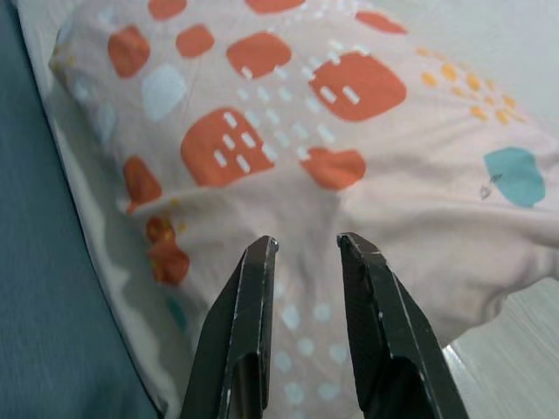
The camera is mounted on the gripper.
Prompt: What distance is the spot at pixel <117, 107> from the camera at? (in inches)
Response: 13.0 in

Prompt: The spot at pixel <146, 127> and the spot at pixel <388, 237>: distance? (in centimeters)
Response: 22.0 cm

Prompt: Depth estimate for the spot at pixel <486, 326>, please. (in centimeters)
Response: 29.2 cm

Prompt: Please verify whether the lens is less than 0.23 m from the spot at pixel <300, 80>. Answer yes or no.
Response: no

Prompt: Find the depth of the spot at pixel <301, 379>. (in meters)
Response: 0.231 m

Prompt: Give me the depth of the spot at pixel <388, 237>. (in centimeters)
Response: 23.0 cm

